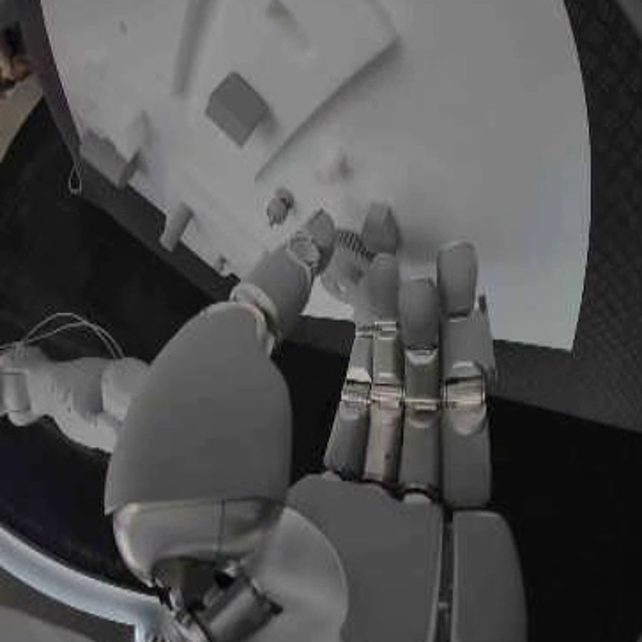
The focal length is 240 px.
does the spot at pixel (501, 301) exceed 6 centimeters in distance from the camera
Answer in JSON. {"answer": true}
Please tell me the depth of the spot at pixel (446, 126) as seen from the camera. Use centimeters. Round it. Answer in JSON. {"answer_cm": 7}
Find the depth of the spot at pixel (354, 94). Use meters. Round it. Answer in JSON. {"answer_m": 0.08}
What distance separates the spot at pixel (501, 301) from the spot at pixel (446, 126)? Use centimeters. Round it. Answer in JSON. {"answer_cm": 9}
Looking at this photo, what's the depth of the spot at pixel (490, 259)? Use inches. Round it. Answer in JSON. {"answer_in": 4}
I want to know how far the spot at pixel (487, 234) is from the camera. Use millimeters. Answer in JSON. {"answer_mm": 96}
